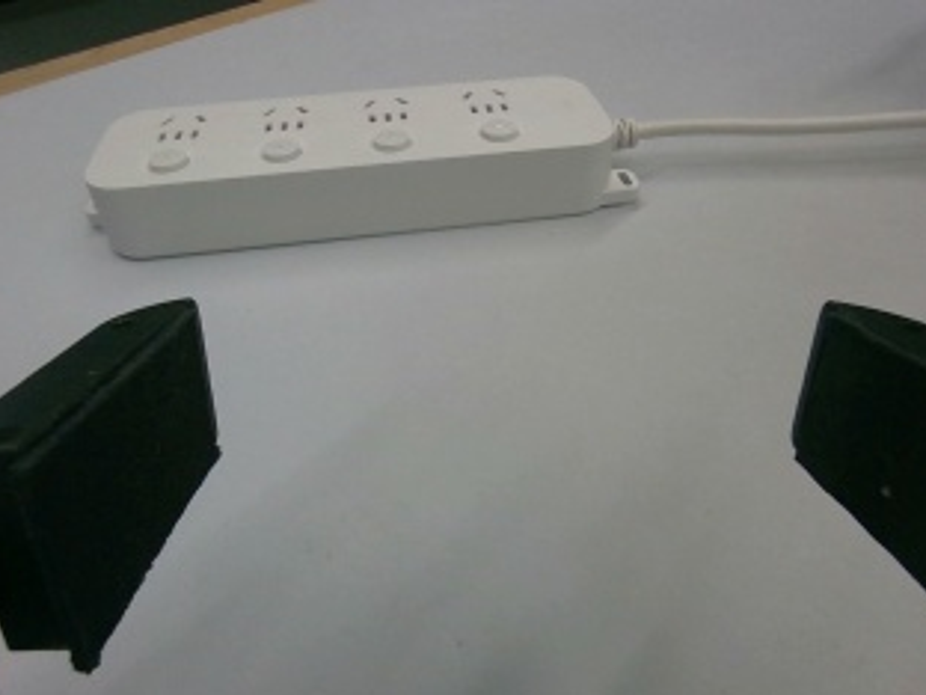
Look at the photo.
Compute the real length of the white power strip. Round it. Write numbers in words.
Nineteen centimetres.
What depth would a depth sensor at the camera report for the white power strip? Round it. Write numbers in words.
Twenty-four centimetres.
